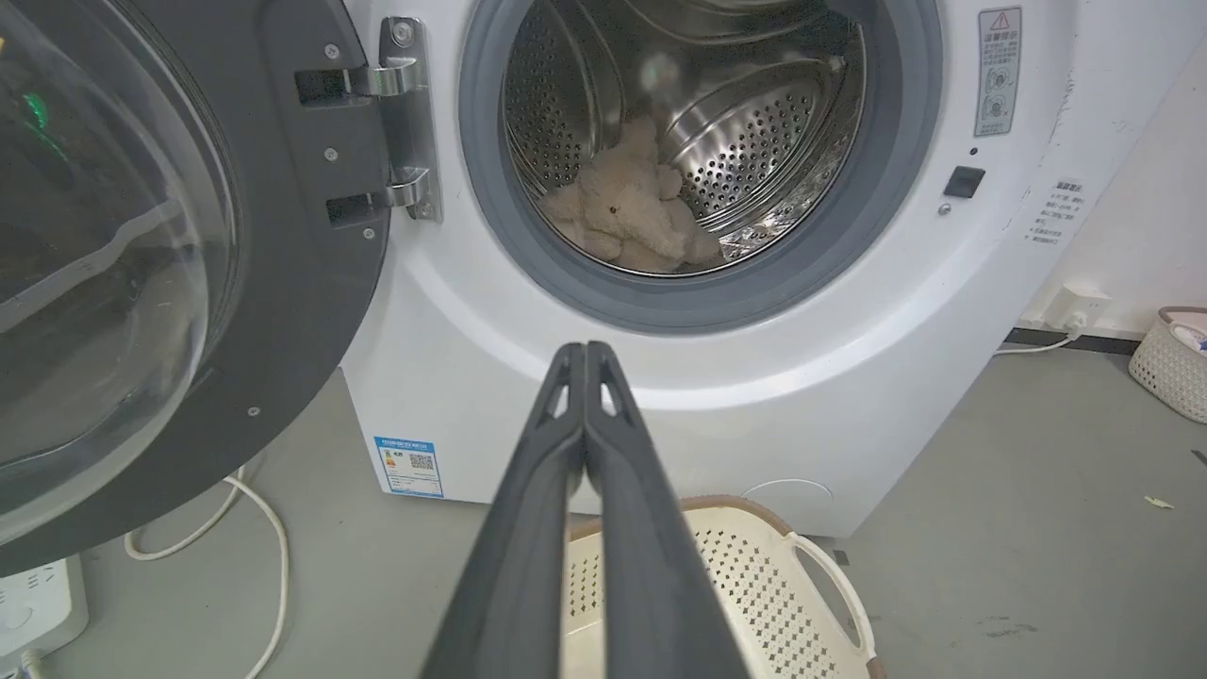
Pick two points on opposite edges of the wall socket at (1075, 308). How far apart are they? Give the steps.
True size ≈ 10.3 cm
Edge pixels: (1062, 329), (1090, 287)
Apparent size = √((1090 − 1062)² + (329 − 287)²) = 50 px
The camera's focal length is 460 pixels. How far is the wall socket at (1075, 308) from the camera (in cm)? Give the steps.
Distance = focal length × true size / apparent size = 460 × 10.3 / 50 = 94.8 cm
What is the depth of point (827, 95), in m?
0.645
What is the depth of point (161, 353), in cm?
22.0
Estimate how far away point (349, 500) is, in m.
0.606
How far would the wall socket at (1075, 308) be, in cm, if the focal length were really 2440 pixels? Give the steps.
Distance = focal length × true size / apparent size = 2440 × 10.3 / 50 = 502.6 cm
